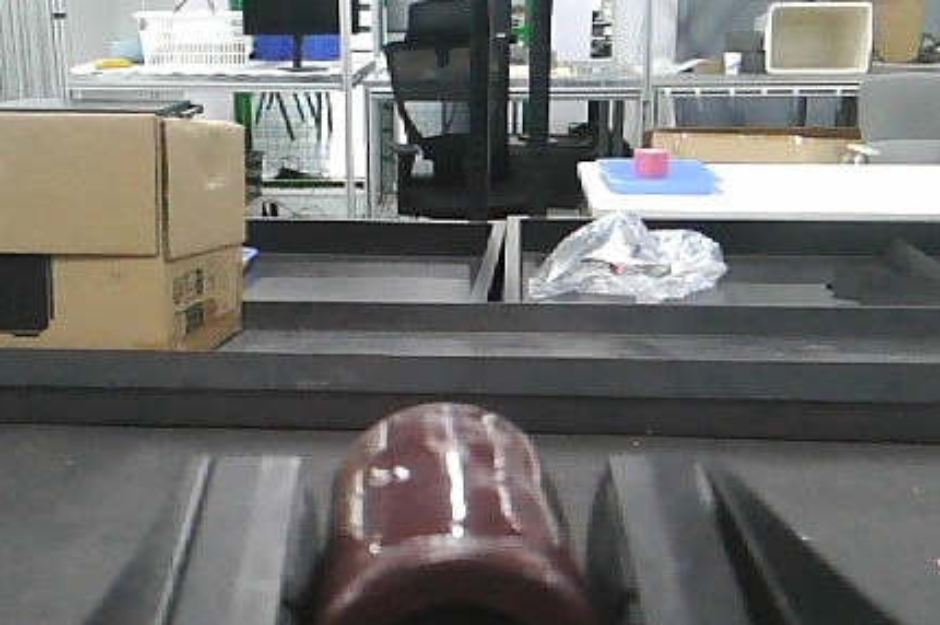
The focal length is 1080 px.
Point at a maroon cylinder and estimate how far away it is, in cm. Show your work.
Location: (449, 538)
Edges: (324, 570), (599, 621)
Size in pixels = sqrt((599 - 324)^2 + (621 - 570)^2) = 280 px
True size: about 2.4 cm
Distance = focal length * true size / size in pixels = 1080 * 2.4 / 280 = 9.3 cm
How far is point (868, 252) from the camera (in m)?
1.849
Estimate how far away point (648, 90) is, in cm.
337.3
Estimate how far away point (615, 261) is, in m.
1.622
